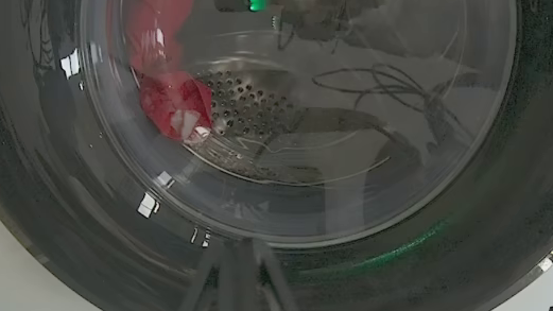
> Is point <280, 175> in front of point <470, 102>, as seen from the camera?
No
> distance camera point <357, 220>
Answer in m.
Maybe 0.387 m.
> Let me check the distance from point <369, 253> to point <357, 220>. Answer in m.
~0.026 m
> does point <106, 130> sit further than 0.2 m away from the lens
Yes
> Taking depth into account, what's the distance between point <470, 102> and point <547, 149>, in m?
Straight line: 0.056 m.
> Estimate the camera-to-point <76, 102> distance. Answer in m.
About 0.344 m from the camera.
